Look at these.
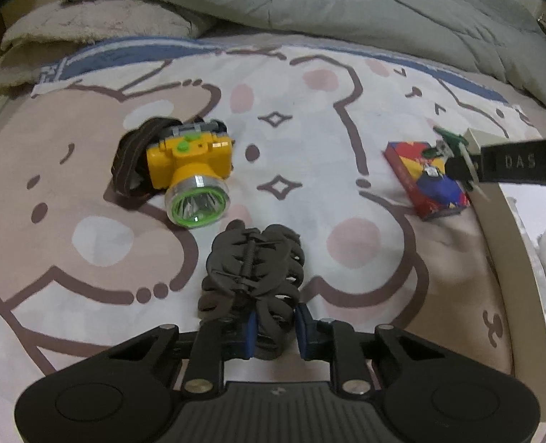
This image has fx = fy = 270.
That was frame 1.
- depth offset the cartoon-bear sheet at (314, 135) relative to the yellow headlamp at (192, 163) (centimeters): 6.9
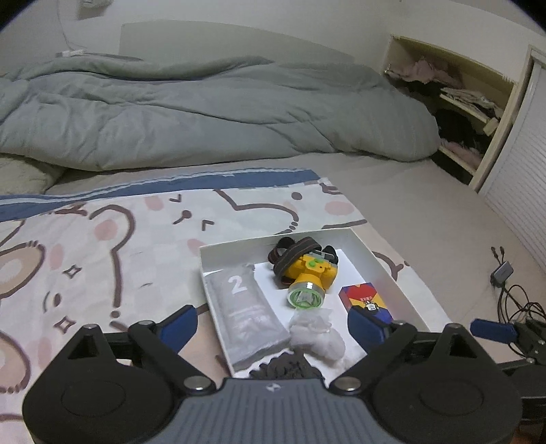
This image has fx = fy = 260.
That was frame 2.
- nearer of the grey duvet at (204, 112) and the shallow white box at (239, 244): shallow white box
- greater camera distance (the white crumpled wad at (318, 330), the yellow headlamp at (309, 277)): yellow headlamp
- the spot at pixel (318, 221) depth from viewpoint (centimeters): 51.0
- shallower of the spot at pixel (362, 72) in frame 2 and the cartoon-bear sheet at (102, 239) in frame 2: cartoon-bear sheet at (102, 239) in frame 2
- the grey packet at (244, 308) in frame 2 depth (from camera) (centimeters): 31.4
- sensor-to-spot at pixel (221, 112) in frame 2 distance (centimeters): 60.4
